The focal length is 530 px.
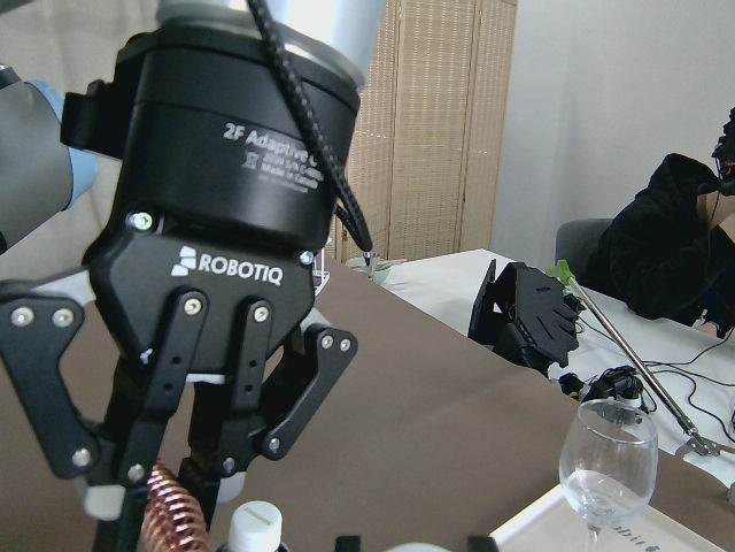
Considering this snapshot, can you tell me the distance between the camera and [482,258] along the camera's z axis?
1829 millimetres

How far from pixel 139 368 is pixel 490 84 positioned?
262.4 cm

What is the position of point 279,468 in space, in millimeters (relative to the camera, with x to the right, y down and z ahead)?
(-112, 244, 669)

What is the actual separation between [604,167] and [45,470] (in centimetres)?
283.9

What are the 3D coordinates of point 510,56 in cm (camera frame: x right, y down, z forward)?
(69.8, -107.2, 262.0)

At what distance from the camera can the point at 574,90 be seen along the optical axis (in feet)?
9.47

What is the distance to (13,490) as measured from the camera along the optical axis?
2.017 ft

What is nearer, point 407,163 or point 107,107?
point 107,107

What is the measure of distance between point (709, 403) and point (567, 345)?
298 millimetres

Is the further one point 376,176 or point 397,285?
point 376,176

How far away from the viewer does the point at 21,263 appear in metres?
1.71

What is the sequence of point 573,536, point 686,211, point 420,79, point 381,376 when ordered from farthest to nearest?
point 420,79 → point 686,211 → point 381,376 → point 573,536

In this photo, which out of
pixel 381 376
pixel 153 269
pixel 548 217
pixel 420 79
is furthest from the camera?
pixel 548 217

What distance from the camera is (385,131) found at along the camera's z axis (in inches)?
88.42

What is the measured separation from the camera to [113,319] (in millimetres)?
166

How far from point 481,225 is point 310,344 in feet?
8.76

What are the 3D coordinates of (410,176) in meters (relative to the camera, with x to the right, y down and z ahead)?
(0.187, -0.440, 2.394)

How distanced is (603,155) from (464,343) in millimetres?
2229

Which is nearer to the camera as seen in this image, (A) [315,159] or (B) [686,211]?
(A) [315,159]

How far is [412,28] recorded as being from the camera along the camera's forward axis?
7.155ft

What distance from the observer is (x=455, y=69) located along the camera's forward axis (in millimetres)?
2353

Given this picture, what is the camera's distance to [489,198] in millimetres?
2781
